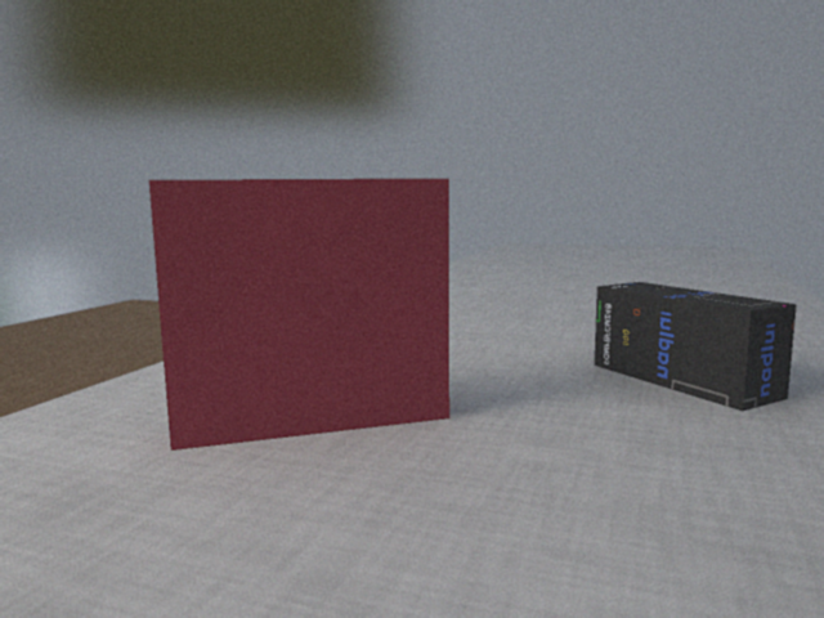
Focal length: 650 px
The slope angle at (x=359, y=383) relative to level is 90°.
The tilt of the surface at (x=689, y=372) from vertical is 0°.
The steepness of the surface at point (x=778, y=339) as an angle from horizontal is 90°.
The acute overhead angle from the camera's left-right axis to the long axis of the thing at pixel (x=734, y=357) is 61°.
